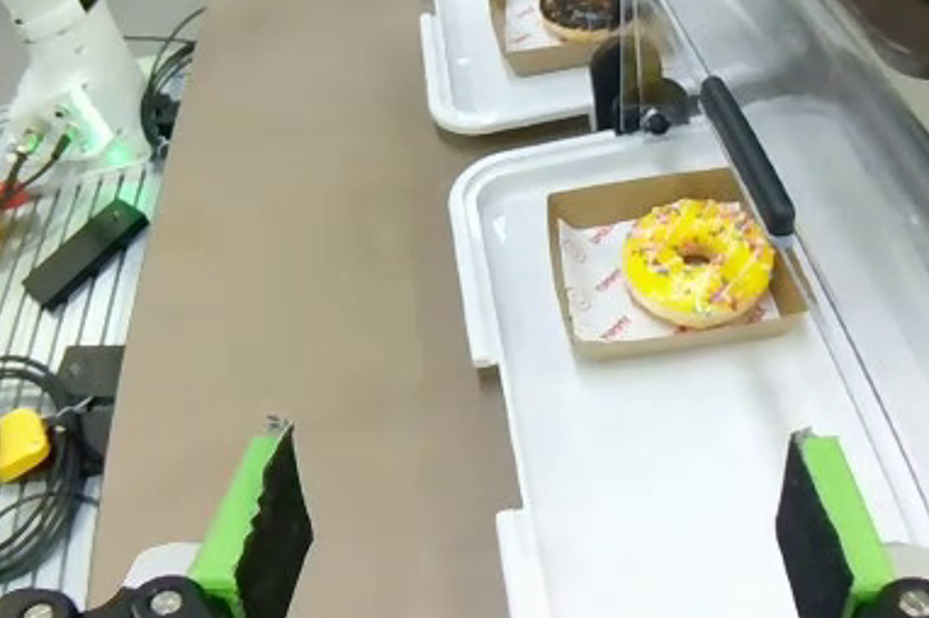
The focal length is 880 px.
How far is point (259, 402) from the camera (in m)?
0.546
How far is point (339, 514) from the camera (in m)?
0.482
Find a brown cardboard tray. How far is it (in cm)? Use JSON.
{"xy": [611, 203], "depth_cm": 59.3}
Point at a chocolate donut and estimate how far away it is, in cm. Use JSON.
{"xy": [580, 1], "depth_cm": 76.5}
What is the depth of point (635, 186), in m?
0.589
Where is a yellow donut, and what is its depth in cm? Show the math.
Position in the image: (699, 256)
Edge pixels: (623, 263), (774, 263)
Apparent size = 774 - 623 = 151 px
Physical size: about 9.3 cm
Depth = focal length * physical size / apparent size = 880 * 9.3 / 151 = 54.2 cm
